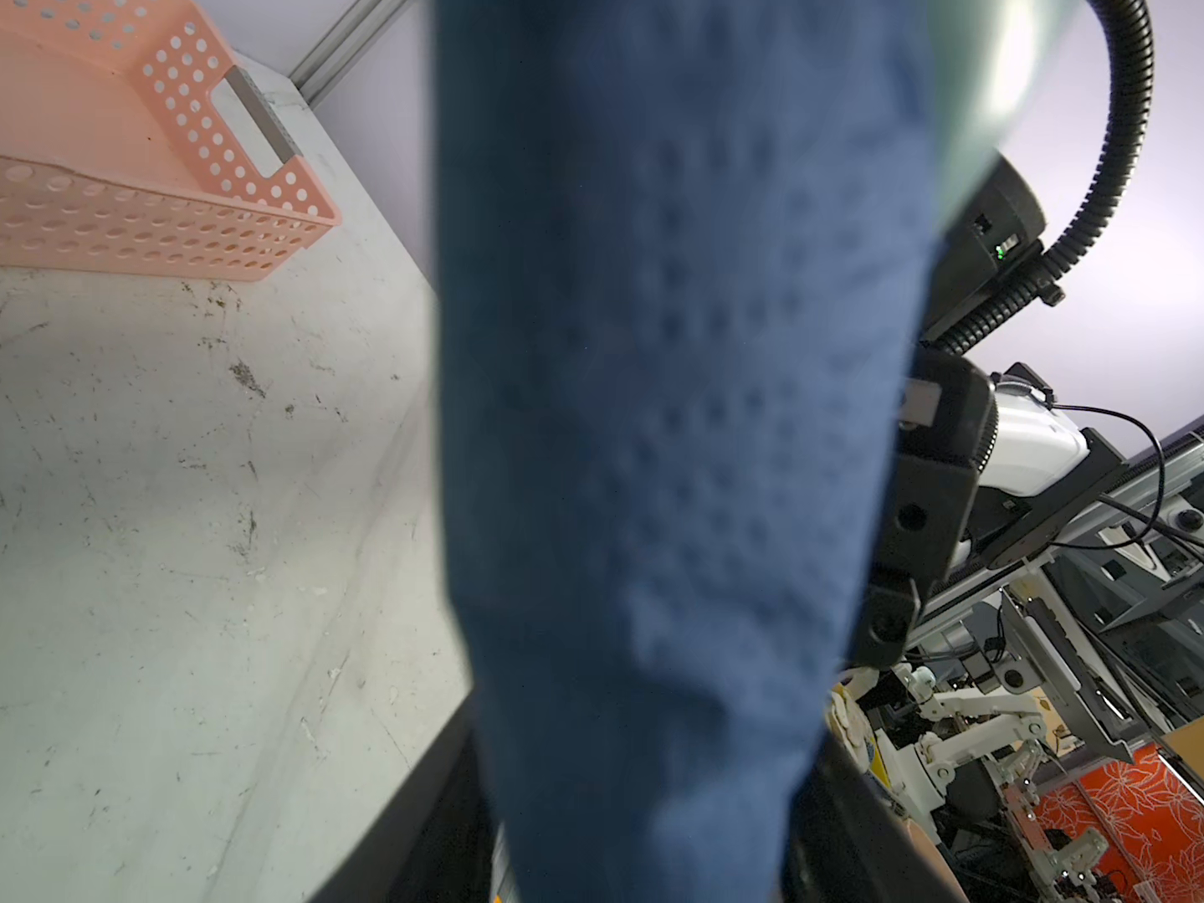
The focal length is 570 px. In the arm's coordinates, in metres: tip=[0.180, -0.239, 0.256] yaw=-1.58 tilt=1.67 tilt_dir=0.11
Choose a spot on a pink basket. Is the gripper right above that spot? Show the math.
Pink basket: pixel (7, 155)
Where the gripper would land: below the picture
Gap right in the picture ≈ -0.240 m
Gap up in the picture ≈ 0.186 m
Picture right, in the arm's axes = (cos(yaw), sin(yaw)) = (cos(-1.58), sin(-1.58)) = (-0.009, -1.000)
Picture up, in the arm's axes = (-sin(yaw), cos(yaw)) = (1.000, -0.009)
Move = gap right × picture right + gap up × picture up = -0.240 × (-0.009, -1.000) + 0.186 × (1.000, -0.009) = (0.188, 0.238) m
New position = tip + move = (0.180, -0.239) + (0.188, 0.238) = (0.368, -0.001) m
Distance to move = √(0.188² + 0.238²) = 0.303 m
Lined up (within 0.02 m)? 0.303 ≥ 0.02, so no
